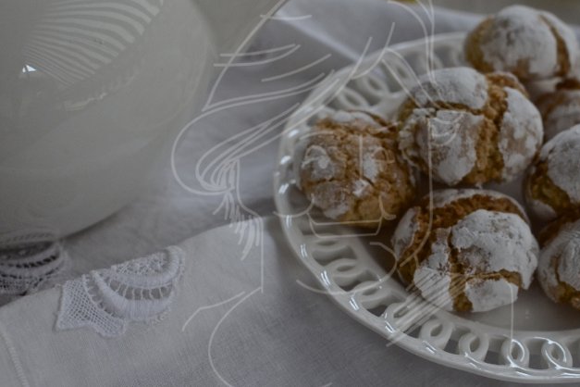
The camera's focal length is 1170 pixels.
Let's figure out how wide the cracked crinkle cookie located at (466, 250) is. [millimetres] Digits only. 39
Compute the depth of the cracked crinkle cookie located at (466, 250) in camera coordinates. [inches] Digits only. 14.9
